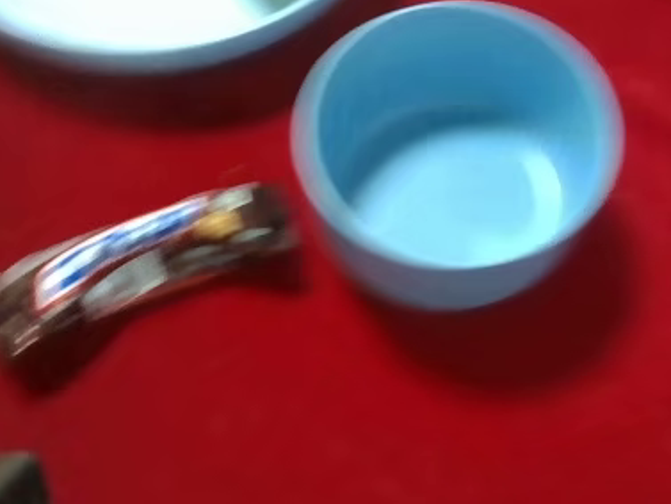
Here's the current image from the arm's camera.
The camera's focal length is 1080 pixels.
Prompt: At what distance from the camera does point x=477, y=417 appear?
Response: 15.5 inches

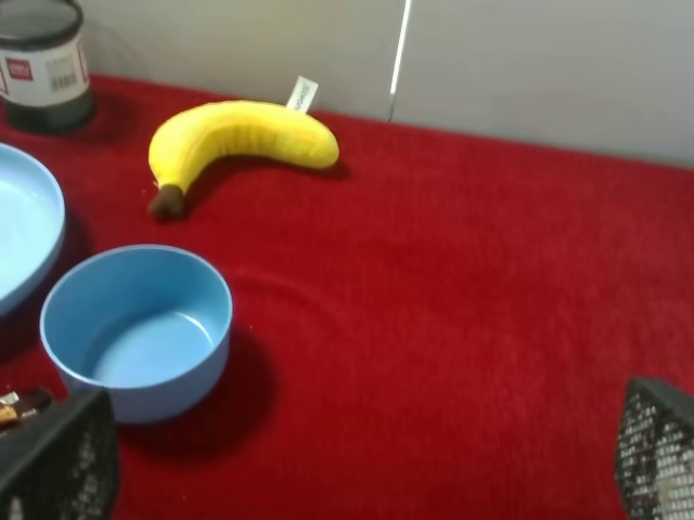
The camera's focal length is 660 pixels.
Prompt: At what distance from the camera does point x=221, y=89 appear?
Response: 27.3 inches

